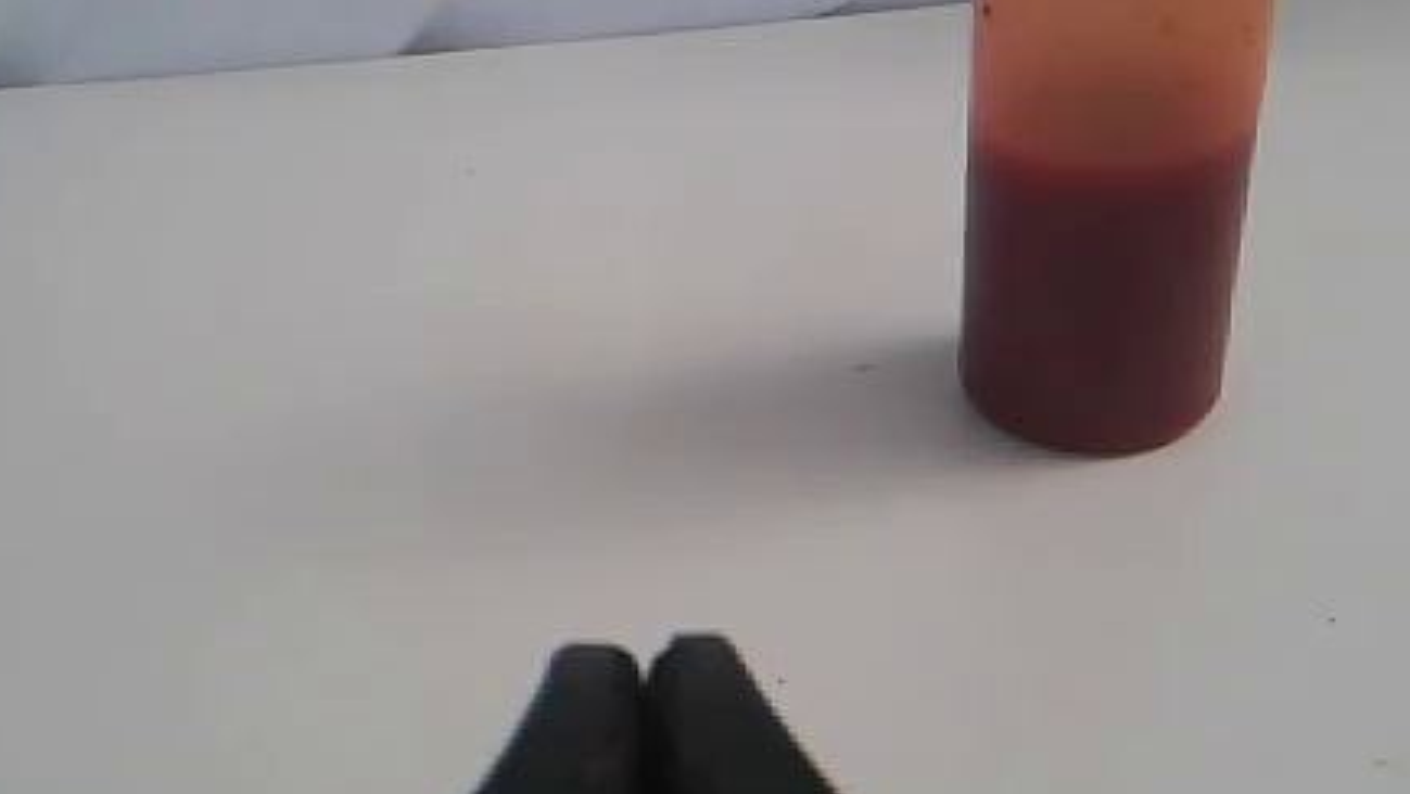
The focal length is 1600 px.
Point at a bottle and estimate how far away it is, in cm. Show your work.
Position in the image: (1125, 105)
Edges: (971, 48), (1264, 90)
Size in pixels = sqrt((1264 - 971)^2 + (90 - 48)^2) = 296 px
Physical size ≈ 7.1 cm
Depth = focal length * physical size / size in pixels = 1600 * 7.1 / 296 = 38.4 cm
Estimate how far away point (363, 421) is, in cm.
47.5
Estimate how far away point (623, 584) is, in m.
0.405
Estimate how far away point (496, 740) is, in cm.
36.3
